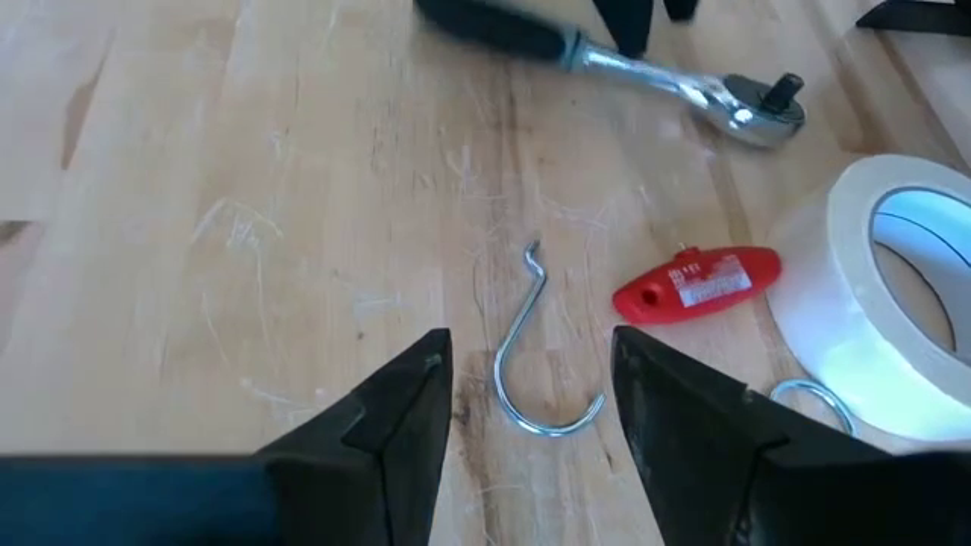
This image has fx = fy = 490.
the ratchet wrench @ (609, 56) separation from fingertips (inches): 7
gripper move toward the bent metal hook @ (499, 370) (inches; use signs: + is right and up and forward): [+0, -1, +2]
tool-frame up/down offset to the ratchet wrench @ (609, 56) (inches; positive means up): +3
